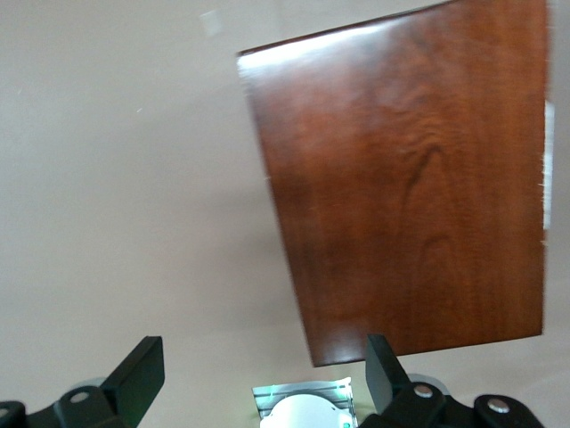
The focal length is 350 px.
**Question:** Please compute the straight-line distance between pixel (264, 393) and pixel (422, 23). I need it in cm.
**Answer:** Roughly 66.9 centimetres.

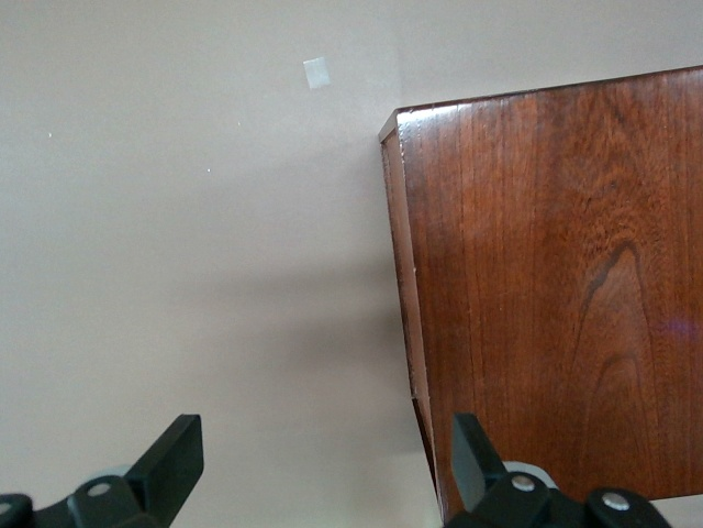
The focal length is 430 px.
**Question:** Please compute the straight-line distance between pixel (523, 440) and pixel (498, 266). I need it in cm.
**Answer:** Roughly 14.9 centimetres.

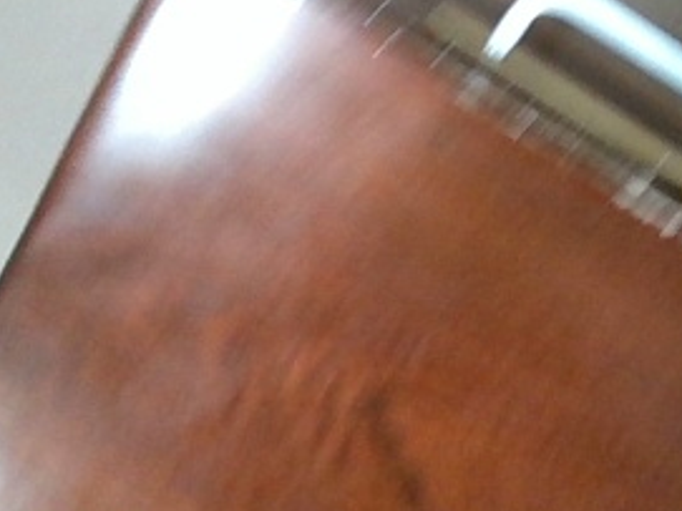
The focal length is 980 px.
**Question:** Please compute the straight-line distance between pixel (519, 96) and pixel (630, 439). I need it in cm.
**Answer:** Roughly 11.4 centimetres.

